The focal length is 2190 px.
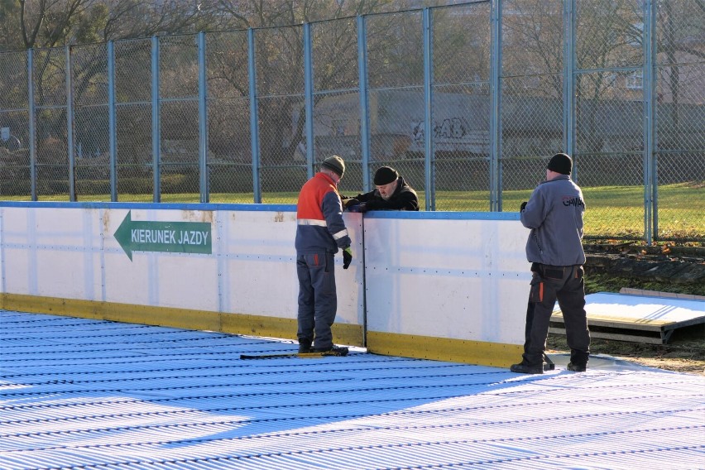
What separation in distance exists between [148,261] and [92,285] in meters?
1.32

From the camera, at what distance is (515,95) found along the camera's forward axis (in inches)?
1303

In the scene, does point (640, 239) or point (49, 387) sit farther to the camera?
point (640, 239)

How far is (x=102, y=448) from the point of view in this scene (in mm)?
12383

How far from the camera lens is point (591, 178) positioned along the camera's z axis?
33.1 metres

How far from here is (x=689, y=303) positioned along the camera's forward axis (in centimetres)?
2427

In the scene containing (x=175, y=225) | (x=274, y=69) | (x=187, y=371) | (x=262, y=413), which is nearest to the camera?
(x=262, y=413)

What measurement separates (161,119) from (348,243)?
22.6 m

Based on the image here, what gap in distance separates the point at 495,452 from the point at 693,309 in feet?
37.6

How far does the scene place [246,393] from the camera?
16.0m

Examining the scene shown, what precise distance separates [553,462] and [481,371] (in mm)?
6173

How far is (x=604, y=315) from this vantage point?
22.6 m

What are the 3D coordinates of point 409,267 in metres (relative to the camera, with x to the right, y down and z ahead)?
(0.50, 0.29, 19.45)

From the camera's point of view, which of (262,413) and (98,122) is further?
(98,122)

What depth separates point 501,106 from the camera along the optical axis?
3300cm

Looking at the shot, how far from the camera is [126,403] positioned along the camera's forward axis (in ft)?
50.1

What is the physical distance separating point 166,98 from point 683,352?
69.6ft

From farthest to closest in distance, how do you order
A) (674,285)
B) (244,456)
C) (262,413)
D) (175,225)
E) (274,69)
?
(274,69) → (674,285) → (175,225) → (262,413) → (244,456)

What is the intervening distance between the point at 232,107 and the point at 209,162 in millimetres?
1190

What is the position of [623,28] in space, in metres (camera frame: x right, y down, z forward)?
(3.86, -2.94, 31.20)

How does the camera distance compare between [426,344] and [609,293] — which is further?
[609,293]

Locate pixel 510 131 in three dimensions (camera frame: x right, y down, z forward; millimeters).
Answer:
(2408, -1565, 33281)

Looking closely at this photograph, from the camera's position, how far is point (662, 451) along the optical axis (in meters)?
12.3
